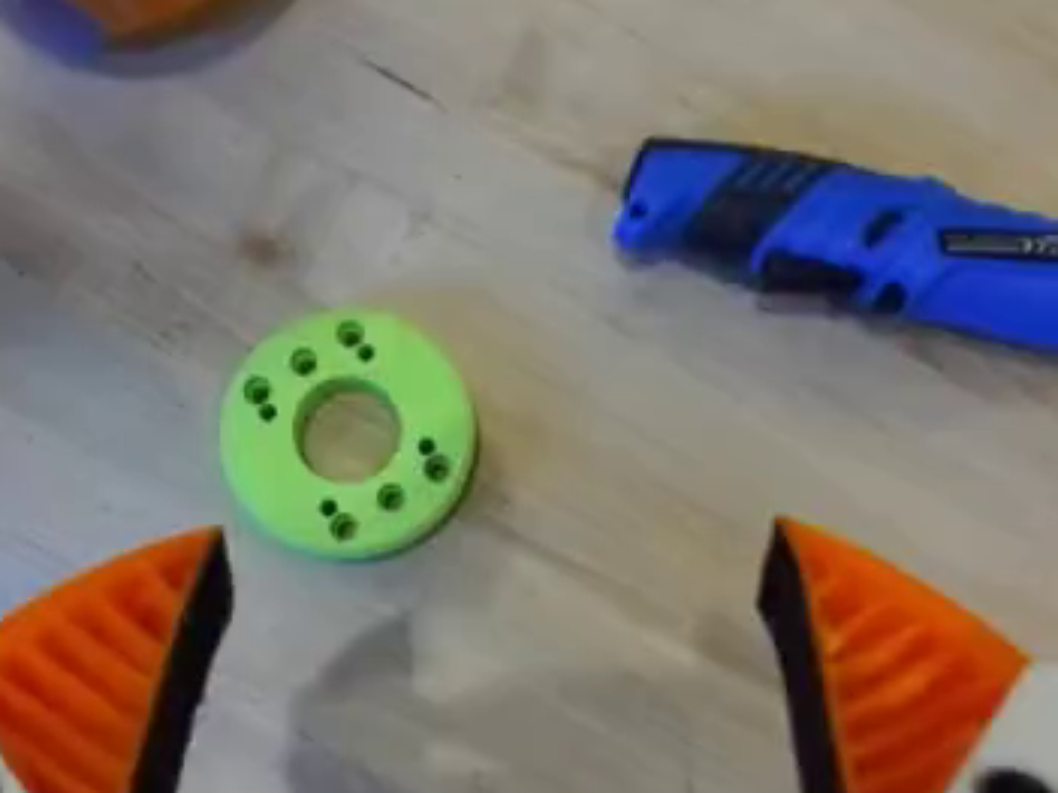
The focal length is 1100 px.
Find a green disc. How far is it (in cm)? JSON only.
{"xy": [336, 351], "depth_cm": 38.7}
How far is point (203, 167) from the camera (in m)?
0.42
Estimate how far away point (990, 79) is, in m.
0.43
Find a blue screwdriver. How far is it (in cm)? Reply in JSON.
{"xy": [800, 224], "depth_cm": 37.9}
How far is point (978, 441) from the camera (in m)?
0.41
